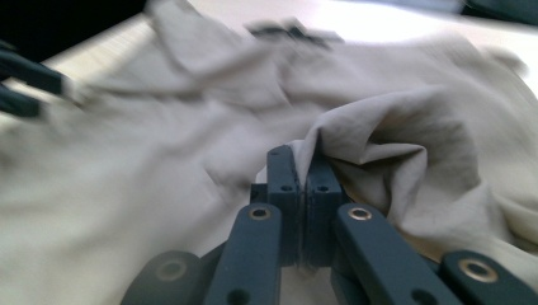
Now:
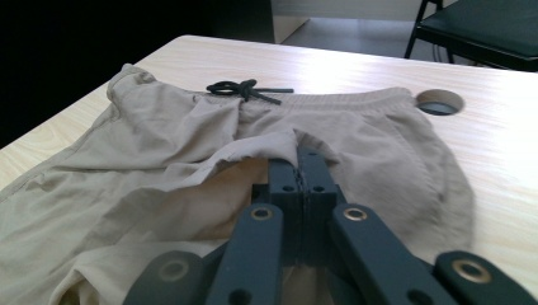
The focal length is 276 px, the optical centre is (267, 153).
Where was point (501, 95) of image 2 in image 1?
out of view
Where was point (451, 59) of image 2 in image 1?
hidden
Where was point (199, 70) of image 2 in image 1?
[240, 12]
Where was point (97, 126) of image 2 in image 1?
[134, 52]
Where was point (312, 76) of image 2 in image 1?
[360, 31]
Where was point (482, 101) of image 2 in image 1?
out of view
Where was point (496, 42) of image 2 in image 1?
out of view
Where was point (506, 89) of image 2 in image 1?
out of view
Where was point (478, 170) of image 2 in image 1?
out of view
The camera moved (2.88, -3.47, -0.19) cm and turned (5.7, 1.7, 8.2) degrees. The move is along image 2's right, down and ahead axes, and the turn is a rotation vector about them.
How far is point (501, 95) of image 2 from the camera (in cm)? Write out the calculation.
Same point in image 1: out of view, so can't triangulate
Depth by eye ≈ 30.0 cm
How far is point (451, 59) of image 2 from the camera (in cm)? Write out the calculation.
Same point in image 1: hidden, so can't triangulate
Depth by eye ≈ 123.1 cm
